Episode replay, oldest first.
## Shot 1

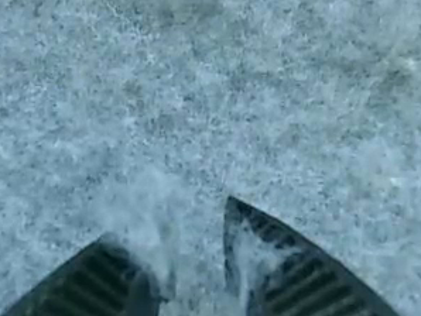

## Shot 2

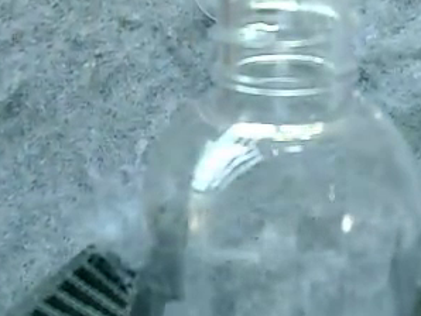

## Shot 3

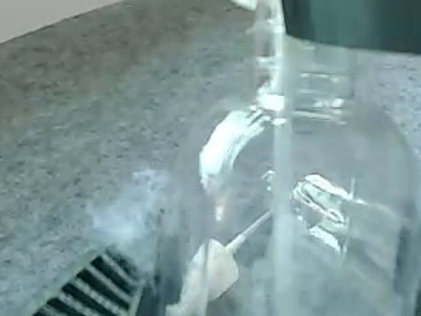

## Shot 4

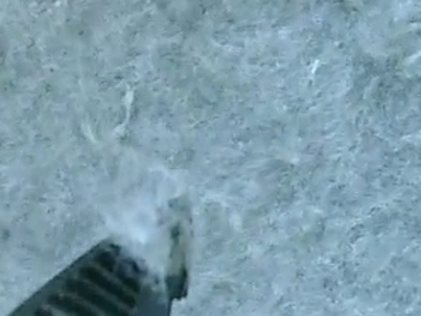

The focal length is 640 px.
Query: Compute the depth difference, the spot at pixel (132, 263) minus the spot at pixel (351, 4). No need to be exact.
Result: Depth difference is -10 cm.
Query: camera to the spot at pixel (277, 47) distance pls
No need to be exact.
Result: 22 cm or so.
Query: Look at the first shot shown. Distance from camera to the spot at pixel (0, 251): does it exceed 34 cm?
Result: no
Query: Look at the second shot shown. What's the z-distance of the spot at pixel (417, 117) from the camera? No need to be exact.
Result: I'd estimate 21 cm.
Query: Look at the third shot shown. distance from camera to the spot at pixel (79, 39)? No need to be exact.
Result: 52 cm, roughly.
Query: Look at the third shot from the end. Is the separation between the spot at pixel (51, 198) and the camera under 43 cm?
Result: yes
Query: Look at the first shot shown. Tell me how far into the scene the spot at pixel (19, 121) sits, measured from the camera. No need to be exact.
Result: Around 14 cm.
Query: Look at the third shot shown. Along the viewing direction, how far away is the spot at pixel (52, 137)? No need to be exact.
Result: The spot at pixel (52, 137) sits about 39 cm away.
